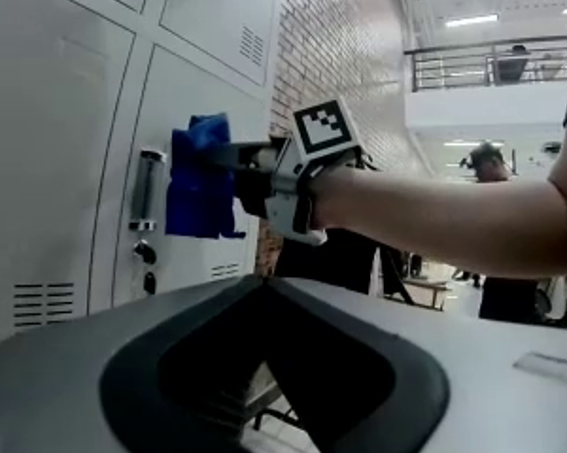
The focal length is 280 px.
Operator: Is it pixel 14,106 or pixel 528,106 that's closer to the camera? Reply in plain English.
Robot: Pixel 14,106, I think.
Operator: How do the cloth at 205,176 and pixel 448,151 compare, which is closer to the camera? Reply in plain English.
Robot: That would be the cloth at 205,176.
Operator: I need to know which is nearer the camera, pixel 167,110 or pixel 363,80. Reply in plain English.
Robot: Pixel 167,110 is the nearer one.
